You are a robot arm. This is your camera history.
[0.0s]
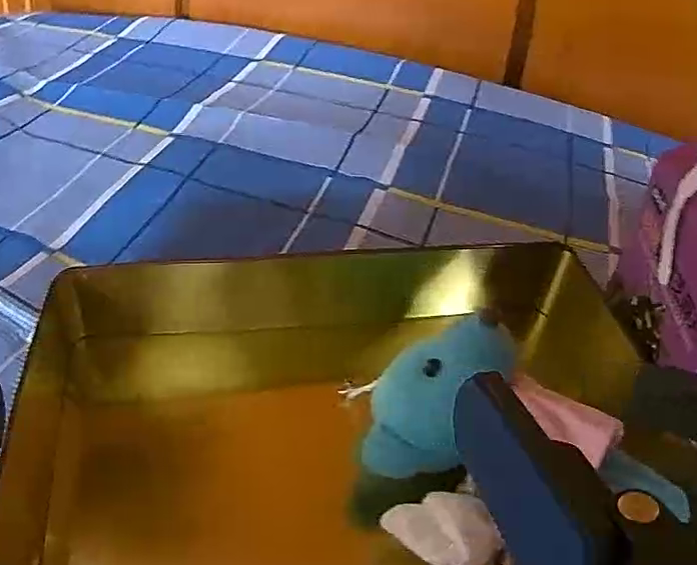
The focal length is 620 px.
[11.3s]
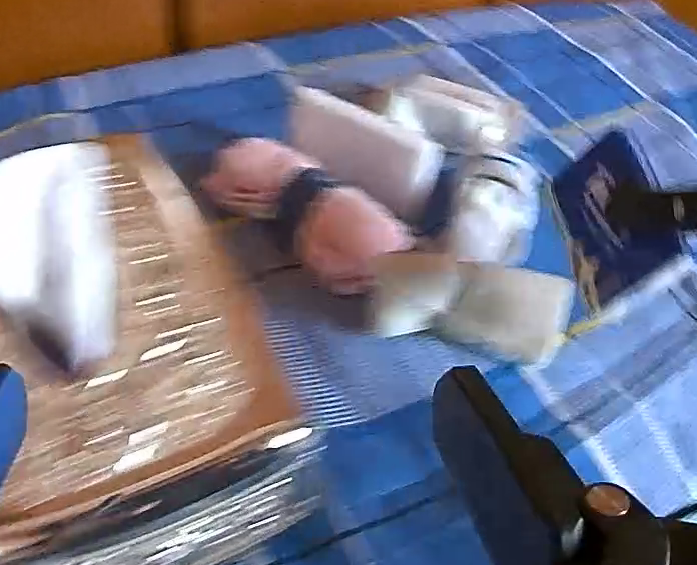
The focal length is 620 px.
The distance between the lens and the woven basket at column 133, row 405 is 0.173 m.
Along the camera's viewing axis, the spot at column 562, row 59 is 0.599 m out.
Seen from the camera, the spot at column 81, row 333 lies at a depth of 0.182 m.
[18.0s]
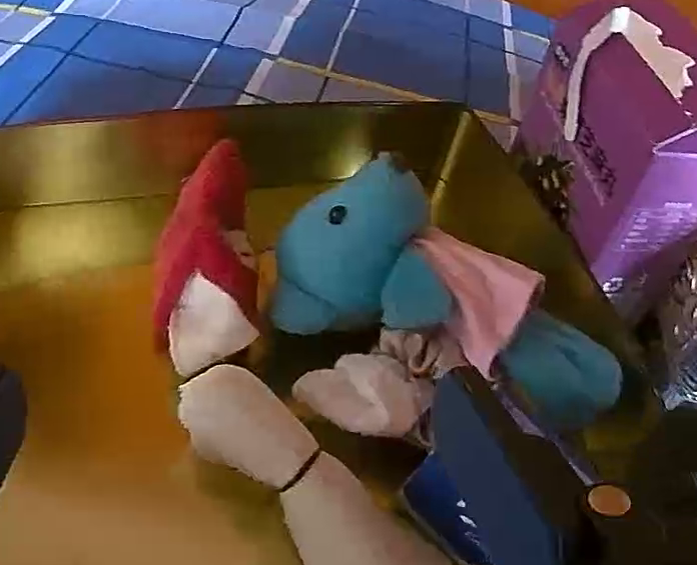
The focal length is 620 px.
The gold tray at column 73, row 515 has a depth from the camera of 0.203 m.
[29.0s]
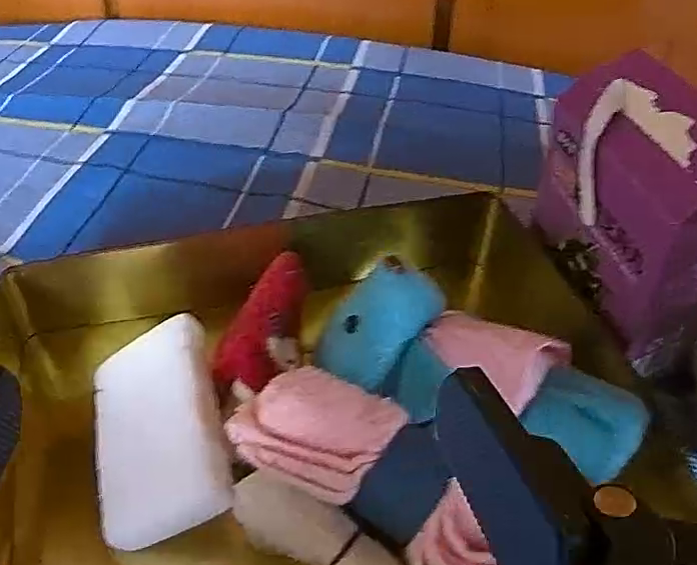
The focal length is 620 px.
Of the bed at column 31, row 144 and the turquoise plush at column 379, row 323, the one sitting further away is the bed.
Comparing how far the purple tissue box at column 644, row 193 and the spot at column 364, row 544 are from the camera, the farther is the purple tissue box at column 644, row 193.
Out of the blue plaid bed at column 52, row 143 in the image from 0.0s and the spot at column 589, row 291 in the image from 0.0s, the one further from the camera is the blue plaid bed at column 52, row 143 in the image from 0.0s.
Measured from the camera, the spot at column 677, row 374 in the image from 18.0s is 0.269 m away.
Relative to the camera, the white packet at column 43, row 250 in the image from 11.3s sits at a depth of 0.190 m.
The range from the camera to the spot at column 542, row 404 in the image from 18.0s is 0.220 m.
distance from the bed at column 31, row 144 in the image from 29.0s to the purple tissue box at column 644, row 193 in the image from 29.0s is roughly 0.453 m
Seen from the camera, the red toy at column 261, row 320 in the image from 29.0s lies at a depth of 0.286 m.
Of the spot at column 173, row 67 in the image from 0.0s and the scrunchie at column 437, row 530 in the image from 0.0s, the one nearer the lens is the scrunchie at column 437, row 530 in the image from 0.0s.
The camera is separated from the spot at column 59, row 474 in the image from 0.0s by 0.258 m.
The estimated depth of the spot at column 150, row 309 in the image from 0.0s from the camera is 0.311 m.
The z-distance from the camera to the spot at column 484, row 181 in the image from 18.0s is 0.314 m.
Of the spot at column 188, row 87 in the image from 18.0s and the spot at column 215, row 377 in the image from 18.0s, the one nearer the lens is the spot at column 215, row 377 in the image from 18.0s.
